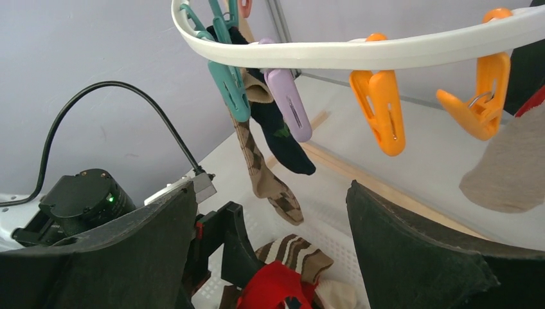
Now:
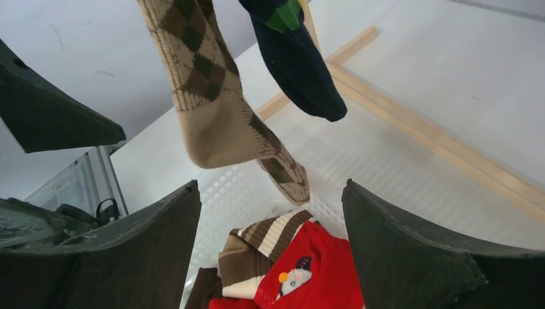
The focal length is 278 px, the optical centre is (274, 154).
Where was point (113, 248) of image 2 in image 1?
on the gripper
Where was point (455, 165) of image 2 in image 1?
[382, 195]
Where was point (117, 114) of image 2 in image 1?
[137, 186]
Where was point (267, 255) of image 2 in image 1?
[272, 265]
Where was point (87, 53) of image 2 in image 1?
[121, 142]
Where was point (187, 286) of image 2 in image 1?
[215, 302]
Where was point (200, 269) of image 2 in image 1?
[225, 286]
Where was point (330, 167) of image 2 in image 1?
[306, 207]
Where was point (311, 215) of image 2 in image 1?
[297, 236]
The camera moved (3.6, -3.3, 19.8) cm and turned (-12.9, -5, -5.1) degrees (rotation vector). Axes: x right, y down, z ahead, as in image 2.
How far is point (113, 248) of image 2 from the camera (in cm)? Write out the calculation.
In image 1: it moves with the camera, so can't triangulate
Depth by eye ≈ 6.7 cm
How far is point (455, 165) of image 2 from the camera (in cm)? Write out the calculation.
In image 1: (382, 195)
Lens distortion: small
With the camera's turn undone = (382, 195) rotated by (12.9, 5, 5.1) degrees = (408, 143)
Shift in x = 408 - 455 = -47 px
Pixels from centre = 408 - 274 = 134 px
Depth = (focal length × move right - pixels from centre × move ahead) / shift = (278 × 3.6 - 134 × 19.8) / (-47) = (1000.8 - 2653.2) / (-47) = -1652.4 / (-47) = 35.2 cm
